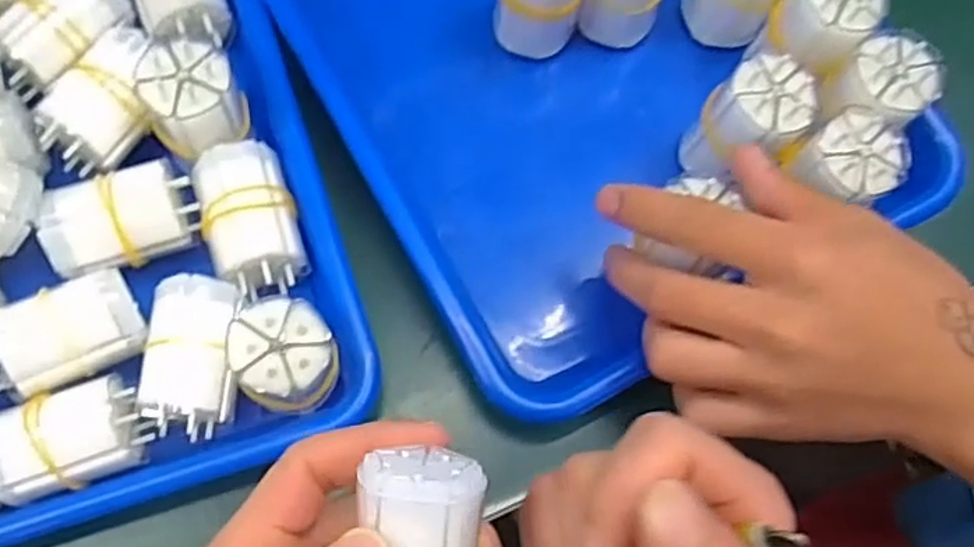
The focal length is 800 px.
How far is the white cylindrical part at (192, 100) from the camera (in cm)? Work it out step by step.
Endpoints: (152, 39), (203, 153)
Actual span: about 5.3 cm
Apparent span = sqrt((203 - 152)^2 + (153 - 39)^2) = 125 px
Distance from the camera = focal length * actual span / apparent span = 800 * 5.3 / 125 = 33.9 cm
